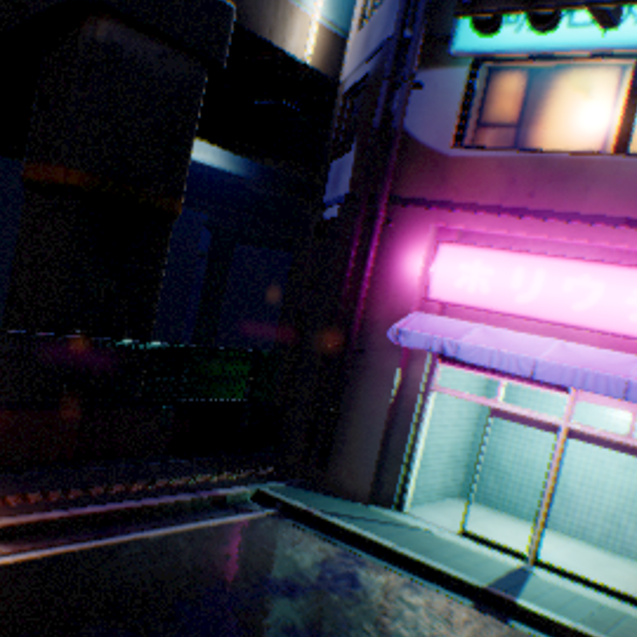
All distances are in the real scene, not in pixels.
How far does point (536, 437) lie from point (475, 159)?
6.03m

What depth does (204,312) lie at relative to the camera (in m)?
63.5

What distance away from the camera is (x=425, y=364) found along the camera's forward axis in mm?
14564

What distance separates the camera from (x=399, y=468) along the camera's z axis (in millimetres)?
14635

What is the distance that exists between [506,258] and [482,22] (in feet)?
32.8

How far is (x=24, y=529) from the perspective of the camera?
31.2ft

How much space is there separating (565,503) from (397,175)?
7.36 m

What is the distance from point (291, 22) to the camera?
61.7 ft

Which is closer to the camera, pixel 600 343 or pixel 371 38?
pixel 600 343

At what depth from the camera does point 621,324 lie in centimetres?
1271

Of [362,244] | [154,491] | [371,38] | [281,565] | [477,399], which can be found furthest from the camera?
[371,38]

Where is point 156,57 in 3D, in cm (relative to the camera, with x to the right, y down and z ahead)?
(-319, -506, 1448)

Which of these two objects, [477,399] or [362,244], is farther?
[362,244]

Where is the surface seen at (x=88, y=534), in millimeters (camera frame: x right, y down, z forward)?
(-3257, 3044, 10156)

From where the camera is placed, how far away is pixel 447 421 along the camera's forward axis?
15920 mm

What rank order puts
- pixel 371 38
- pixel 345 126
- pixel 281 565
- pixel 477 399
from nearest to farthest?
1. pixel 281 565
2. pixel 477 399
3. pixel 371 38
4. pixel 345 126

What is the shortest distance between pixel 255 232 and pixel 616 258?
4767 centimetres

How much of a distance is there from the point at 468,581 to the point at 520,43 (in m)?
8.90

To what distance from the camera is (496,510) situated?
16.7 meters

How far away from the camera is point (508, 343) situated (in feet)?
44.2

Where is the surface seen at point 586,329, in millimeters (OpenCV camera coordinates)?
(4119, 187, 12968)

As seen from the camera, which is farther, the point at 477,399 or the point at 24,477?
the point at 477,399

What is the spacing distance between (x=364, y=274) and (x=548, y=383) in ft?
12.1
